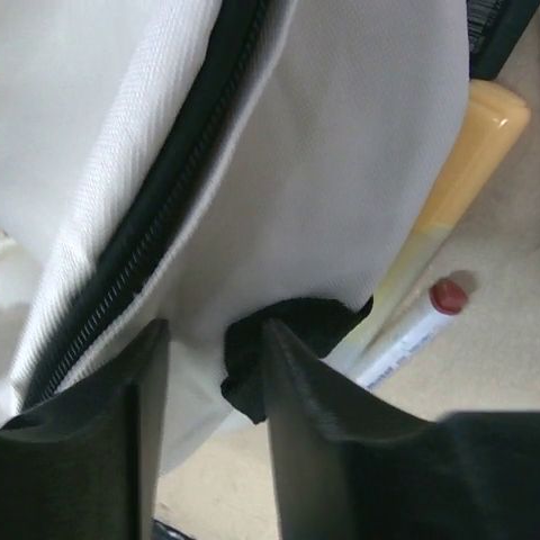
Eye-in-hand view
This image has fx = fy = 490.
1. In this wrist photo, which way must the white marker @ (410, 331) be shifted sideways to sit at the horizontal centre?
Left
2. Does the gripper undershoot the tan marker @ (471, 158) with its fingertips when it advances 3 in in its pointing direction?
No
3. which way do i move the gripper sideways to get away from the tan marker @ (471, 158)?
Left
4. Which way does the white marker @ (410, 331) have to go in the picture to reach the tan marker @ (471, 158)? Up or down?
Up
